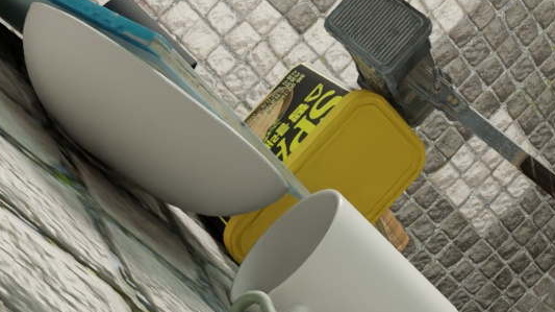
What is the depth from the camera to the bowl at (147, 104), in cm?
46.6
